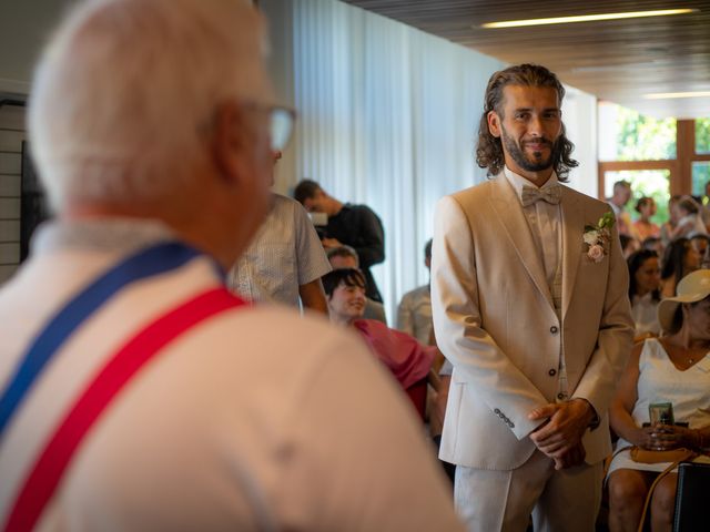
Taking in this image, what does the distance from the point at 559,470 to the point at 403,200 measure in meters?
8.37

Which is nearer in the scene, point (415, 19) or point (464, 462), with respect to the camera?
point (464, 462)

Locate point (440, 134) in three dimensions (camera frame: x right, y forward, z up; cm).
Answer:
(98, 1234, 149)

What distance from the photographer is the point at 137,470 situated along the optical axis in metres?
0.82

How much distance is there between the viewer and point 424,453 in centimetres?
90

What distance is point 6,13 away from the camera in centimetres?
516

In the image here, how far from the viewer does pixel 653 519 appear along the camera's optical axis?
4285 millimetres

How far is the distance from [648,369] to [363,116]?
6198 millimetres

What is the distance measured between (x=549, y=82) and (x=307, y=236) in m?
0.88

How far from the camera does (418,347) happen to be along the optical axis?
566cm

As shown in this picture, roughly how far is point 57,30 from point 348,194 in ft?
29.6

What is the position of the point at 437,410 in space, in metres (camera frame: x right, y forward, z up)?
(0.40, 5.26, -0.70)

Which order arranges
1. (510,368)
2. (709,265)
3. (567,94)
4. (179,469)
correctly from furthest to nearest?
(567,94), (709,265), (510,368), (179,469)

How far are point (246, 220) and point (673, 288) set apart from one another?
7.33 metres

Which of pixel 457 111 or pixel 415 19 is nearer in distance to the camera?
pixel 415 19

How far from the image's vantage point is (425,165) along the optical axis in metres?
12.0

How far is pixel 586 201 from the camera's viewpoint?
3.12 m

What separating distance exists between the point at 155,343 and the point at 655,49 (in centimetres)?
782

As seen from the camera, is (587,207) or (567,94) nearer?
(587,207)

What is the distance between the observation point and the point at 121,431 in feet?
2.70

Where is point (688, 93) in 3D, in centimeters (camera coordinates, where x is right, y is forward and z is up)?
(349, 1136, 180)

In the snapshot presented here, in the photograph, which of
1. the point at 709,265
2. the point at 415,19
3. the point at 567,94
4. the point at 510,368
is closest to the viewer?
the point at 510,368

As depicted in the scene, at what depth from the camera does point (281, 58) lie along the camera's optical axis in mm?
8828
